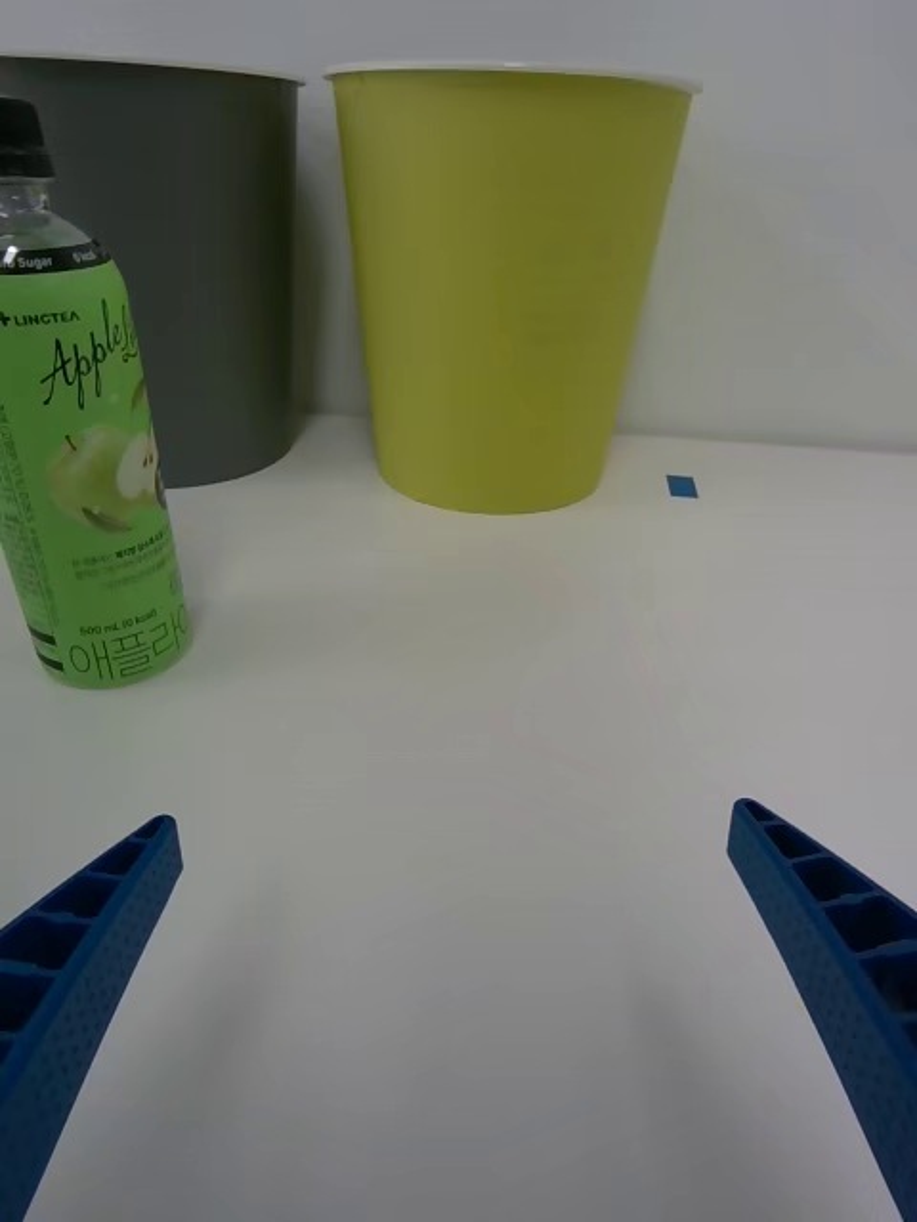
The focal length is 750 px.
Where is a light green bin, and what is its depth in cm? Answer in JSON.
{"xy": [507, 287], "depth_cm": 39.3}
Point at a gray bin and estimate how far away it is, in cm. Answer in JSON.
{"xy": [201, 266], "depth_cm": 42.3}
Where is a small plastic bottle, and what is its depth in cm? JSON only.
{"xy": [90, 411], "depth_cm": 25.5}
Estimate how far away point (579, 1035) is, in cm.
20.2
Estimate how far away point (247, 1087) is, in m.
0.189
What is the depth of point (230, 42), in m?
0.484
